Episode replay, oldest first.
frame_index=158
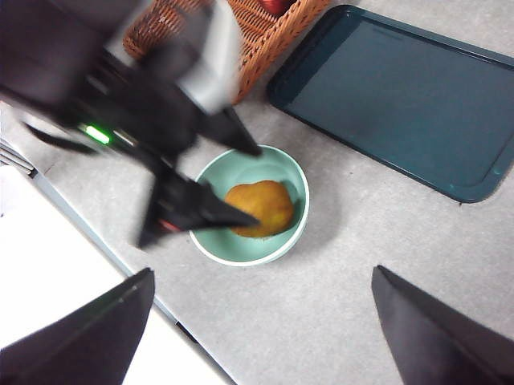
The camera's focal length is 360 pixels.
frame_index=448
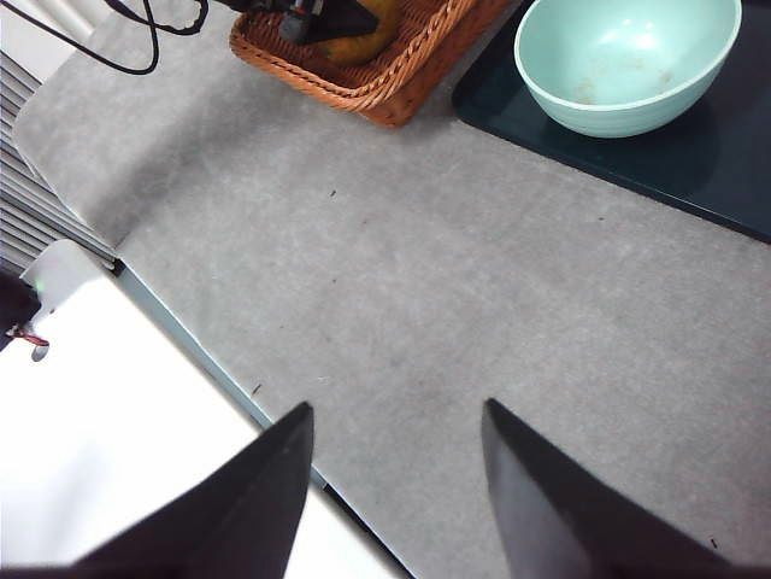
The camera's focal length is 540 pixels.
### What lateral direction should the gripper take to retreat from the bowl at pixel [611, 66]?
left

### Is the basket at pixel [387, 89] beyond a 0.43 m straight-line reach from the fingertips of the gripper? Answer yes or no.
no

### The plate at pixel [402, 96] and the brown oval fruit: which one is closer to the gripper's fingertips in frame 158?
the brown oval fruit

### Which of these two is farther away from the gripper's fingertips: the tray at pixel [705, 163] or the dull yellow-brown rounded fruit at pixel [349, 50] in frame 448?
the dull yellow-brown rounded fruit

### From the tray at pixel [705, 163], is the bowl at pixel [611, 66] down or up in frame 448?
up

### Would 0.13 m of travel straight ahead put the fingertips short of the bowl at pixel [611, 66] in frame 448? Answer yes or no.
yes

